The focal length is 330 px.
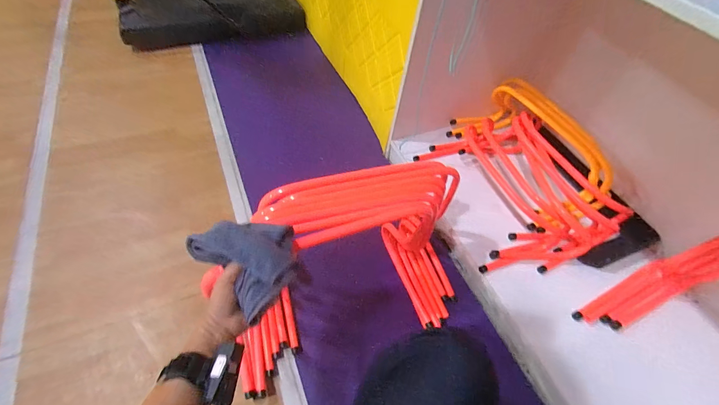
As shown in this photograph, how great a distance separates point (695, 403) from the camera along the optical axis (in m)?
0.767

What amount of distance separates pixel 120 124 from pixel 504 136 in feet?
4.784

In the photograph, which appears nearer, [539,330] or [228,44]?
[539,330]

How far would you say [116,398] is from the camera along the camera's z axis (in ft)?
2.430

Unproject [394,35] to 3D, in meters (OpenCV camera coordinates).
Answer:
(0.107, -0.514, 1.015)

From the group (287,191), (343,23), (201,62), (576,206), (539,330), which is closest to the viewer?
(287,191)

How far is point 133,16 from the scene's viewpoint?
4.953 ft

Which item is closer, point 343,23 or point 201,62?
point 343,23

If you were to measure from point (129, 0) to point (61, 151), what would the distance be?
0.856m

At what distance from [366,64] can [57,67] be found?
1.283m

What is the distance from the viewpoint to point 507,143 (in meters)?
1.241

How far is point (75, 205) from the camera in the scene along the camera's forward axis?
3.515ft

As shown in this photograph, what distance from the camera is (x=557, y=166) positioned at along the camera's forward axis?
3.305 ft

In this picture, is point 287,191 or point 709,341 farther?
point 709,341

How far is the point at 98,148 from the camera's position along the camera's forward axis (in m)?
1.218

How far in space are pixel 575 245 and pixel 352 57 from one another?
105.1 centimetres

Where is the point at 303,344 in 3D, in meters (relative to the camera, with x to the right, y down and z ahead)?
(-0.147, 0.372, 0.858)

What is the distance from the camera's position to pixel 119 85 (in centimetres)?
138.2

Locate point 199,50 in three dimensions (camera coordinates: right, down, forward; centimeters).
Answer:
(-76.7, -72.5, 156.6)

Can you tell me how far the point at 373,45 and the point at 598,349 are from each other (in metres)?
1.122

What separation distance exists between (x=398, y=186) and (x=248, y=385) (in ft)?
1.913

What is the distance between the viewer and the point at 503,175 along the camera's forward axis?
103.6 cm

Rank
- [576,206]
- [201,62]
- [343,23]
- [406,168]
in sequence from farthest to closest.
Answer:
[201,62] → [343,23] → [576,206] → [406,168]
